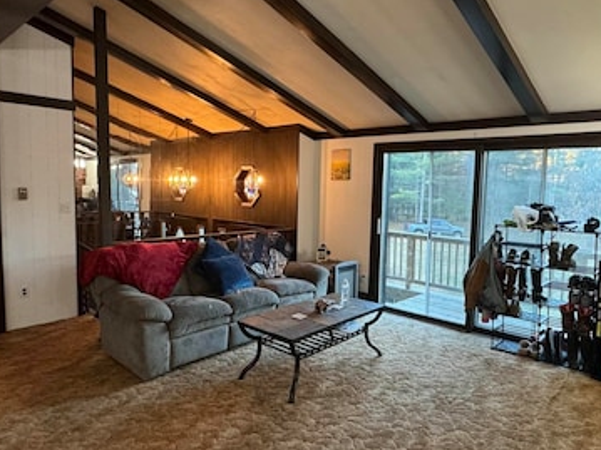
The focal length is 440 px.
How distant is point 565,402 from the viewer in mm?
3189

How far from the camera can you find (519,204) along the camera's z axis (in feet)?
15.2

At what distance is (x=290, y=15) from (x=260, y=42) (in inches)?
32.7

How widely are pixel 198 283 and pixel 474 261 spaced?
288 centimetres

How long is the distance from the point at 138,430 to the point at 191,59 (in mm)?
4069

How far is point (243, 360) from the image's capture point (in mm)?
3945

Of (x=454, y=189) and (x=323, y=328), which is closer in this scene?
(x=323, y=328)

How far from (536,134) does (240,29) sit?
3.12 metres

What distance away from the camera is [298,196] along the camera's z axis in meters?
6.18

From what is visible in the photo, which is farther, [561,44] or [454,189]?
[454,189]

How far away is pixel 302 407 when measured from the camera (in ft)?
10.2

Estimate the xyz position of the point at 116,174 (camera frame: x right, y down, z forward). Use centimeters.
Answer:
(-445, -123, 1100)

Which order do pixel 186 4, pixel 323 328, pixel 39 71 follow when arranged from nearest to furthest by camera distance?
pixel 323 328, pixel 186 4, pixel 39 71

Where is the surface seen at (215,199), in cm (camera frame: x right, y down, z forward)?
(-148, -45, 788)

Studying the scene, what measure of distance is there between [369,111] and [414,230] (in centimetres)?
166

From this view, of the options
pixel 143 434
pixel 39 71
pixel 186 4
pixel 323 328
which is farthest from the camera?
pixel 39 71

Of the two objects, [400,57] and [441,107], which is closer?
[400,57]

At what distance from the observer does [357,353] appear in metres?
4.12

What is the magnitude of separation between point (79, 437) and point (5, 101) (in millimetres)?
3444

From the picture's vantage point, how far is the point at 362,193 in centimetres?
588

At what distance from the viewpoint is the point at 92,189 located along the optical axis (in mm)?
9777

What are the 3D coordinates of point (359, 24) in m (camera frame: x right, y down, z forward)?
(0.50, -1.66, 3.57)

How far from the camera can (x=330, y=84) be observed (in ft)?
15.8
